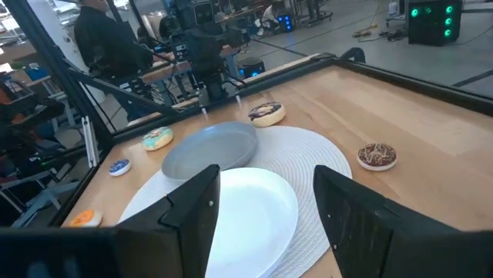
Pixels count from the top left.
<question>Left or right: which way does the chocolate donut at (266, 115) travel to reach the mini brown donut at (377, 154) in this shot?</question>
<answer>Right</answer>
<question>Is the chocolate donut at (266, 115) farther from the camera or closer to it than the mini brown donut at (377, 154)?</question>
<answer>Farther</answer>
